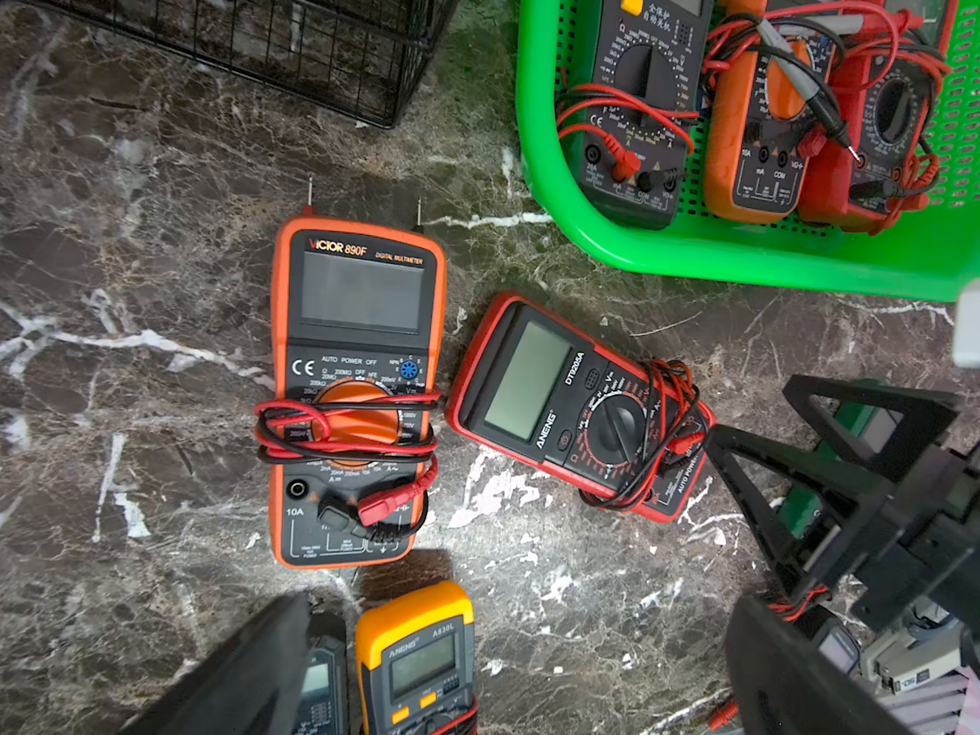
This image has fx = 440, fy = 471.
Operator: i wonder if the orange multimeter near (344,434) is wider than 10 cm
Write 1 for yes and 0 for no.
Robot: 0
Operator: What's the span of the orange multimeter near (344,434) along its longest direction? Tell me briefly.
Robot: 16.7 cm or so.
